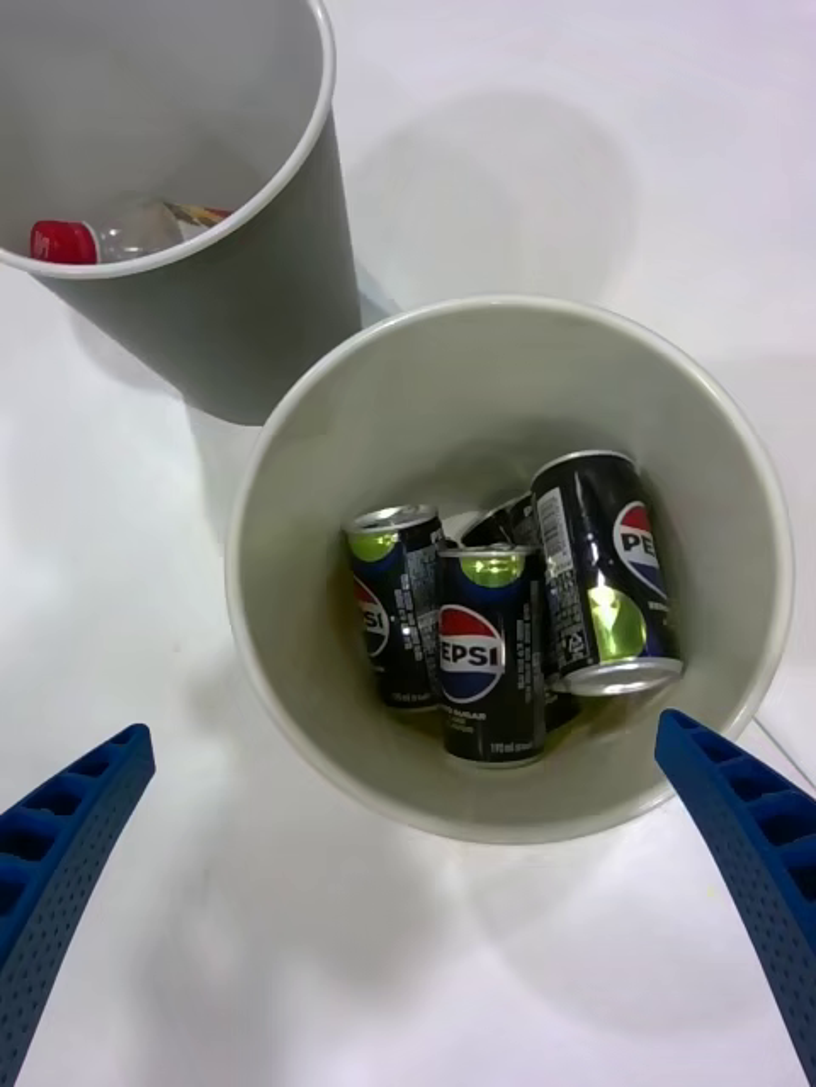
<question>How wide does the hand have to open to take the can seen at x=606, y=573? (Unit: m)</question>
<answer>From the image, the width of the can seen at x=606, y=573 is estimated at 0.050 metres.</answer>
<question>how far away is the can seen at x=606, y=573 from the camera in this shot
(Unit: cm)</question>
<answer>The range from the camera to the can seen at x=606, y=573 is 28.9 centimetres.</answer>
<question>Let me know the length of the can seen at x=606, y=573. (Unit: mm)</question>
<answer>The span of the can seen at x=606, y=573 along its longest direction is 113 millimetres.</answer>
